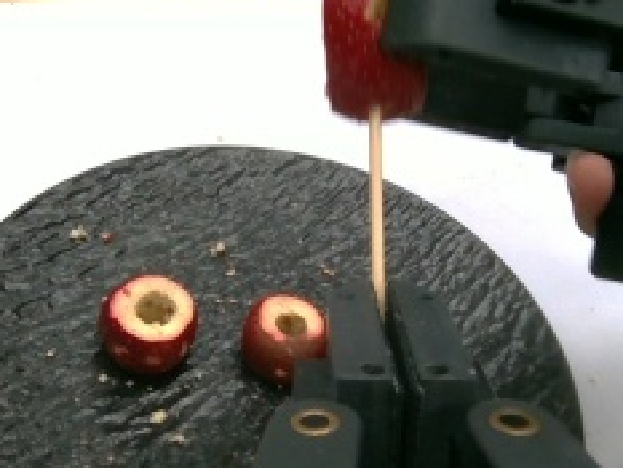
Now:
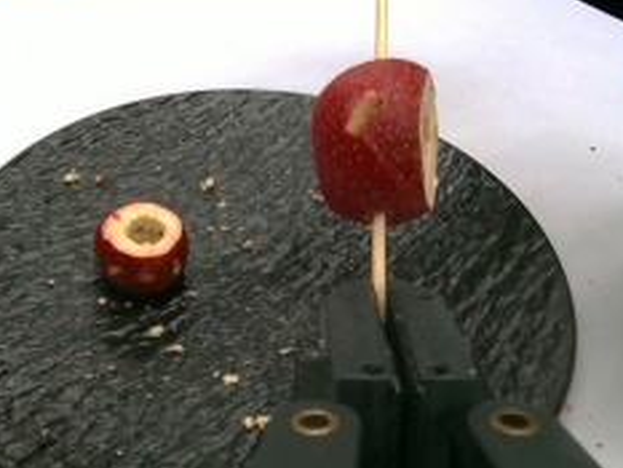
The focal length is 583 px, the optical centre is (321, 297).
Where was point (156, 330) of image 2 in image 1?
[158, 416]
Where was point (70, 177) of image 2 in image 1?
[76, 233]
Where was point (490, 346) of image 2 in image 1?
hidden
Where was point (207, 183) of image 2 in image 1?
[217, 247]
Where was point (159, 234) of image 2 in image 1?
[168, 310]
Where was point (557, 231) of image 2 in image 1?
[562, 322]
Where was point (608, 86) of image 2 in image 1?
hidden
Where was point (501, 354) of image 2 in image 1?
hidden
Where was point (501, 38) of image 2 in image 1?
hidden
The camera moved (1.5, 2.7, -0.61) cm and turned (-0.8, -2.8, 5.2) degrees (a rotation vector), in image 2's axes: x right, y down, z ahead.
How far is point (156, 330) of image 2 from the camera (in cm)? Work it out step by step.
Match in image 1: (158, 416)
Lens distortion: small
Without the rotation = (158, 416) rotated by (0.8, 2.8, -5.2) degrees = (200, 419)
Shift in y = 419 − 330 = 89 px
Pixels from centre = 419 − 297 = 122 px
Depth = (focal length × move down − pixels from centre × move ahead) ÷ shift = (583 × 2.7 − 122 × (-0.61)) ÷ 89 = (1574.1 − (-74.42)) ÷ 89 = 1648.52 ÷ 89 = 18.5 cm
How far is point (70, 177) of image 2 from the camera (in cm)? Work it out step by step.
Match in image 1: (76, 233)
Lens distortion: small
Without the rotation = (76, 233) rotated by (0.8, 2.8, -5.2) degrees = (104, 247)
Shift in y = 247 − 177 = 70 px
Pixels from centre = 247 − 297 = -50 px
Depth = (focal length × move down − pixels from centre × move ahead) ÷ shift = (583 × 2.7 − (-50) × (-0.61)) ÷ 70 = (1574.1 − 30.5) ÷ 70 = 1543.6 ÷ 70 = 22.1 cm
